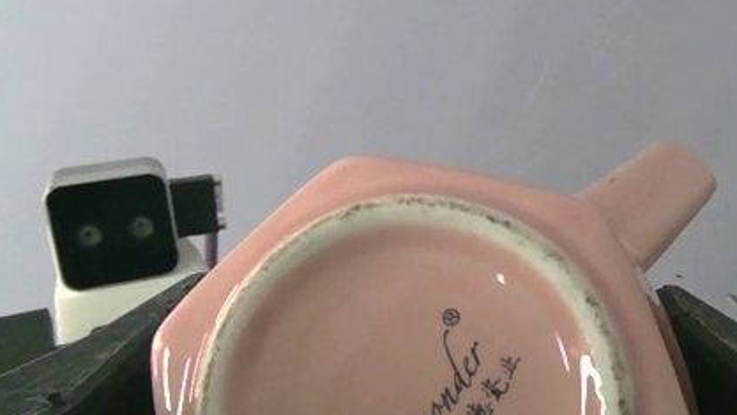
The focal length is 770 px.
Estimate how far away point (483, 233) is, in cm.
9.0
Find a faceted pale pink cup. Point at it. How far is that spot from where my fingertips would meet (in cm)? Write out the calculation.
Where the fingertips would meet: at (436, 296), depth ≈ 14.9 cm
Faceted pale pink cup: at (421, 396), depth ≈ 8.7 cm
Forward = object depth - fingertip depth = 8.7 - 14.9 = -6.2 cm
Right of the fingertips ≈ 0.0 cm
Down from the fingertips ≈ 0.4 cm
Straight-line distance = √(forward² + right² + down²) = √((-6.2)² + 0.0² + 0.4²) = 6.2 cm
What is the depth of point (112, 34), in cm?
64.3
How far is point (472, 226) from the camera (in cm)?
9.0
